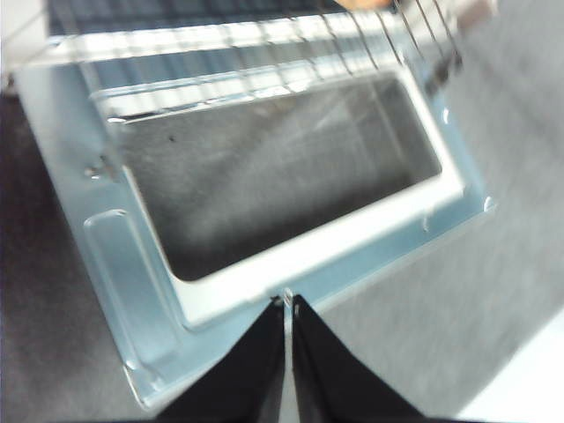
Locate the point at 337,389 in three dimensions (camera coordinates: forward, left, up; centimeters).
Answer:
(7.2, -0.9, -3.2)

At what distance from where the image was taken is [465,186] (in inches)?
12.72

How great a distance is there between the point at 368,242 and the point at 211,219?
4.03 inches

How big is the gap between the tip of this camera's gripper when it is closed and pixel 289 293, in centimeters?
9.7

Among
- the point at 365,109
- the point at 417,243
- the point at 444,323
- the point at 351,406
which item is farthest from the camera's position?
the point at 365,109

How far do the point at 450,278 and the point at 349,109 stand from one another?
169 mm

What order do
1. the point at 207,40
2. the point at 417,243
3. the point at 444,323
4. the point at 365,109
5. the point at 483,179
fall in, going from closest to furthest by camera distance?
the point at 207,40 < the point at 417,243 < the point at 444,323 < the point at 365,109 < the point at 483,179

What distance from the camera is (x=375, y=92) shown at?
1.188 feet

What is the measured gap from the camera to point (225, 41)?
24.8 cm

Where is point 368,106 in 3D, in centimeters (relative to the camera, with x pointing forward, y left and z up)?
(35.3, -7.0, 9.3)

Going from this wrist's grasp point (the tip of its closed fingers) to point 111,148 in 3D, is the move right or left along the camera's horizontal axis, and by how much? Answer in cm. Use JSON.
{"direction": "left", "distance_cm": 8.8}

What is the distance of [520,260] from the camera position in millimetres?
401

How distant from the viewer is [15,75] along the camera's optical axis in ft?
0.60

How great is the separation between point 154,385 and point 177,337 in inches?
0.86

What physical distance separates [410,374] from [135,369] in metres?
0.21

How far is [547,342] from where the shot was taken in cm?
38.8

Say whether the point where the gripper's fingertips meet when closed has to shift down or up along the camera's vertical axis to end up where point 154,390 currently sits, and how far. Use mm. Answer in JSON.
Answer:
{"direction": "down", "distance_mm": 48}

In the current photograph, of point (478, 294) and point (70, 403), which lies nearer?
point (70, 403)

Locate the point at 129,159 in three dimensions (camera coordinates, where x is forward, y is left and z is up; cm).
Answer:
(23.9, 9.5, 3.1)

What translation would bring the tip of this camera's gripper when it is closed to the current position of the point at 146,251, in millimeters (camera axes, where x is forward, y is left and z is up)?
(67, 68, 11)

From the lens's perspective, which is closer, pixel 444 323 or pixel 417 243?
pixel 417 243

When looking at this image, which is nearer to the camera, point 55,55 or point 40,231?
point 55,55

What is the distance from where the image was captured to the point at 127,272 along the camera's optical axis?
183mm

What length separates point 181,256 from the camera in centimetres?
23.8

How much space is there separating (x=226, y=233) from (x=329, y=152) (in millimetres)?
113

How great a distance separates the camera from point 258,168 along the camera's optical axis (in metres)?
0.28

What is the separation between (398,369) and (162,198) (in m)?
0.21
